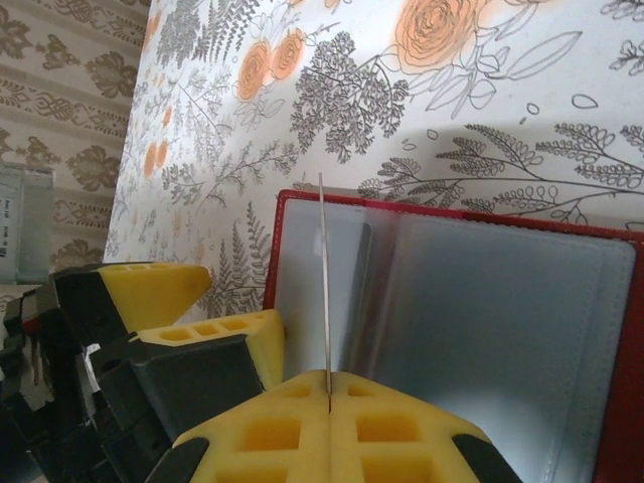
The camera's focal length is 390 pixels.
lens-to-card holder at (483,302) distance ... 11.2 cm
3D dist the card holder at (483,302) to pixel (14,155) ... 62.9 cm
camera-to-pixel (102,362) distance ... 12.2 cm
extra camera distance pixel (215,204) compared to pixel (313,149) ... 7.9 cm
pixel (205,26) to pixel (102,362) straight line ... 32.1 cm
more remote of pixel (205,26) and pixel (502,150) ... pixel (205,26)
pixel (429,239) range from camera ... 12.9 cm
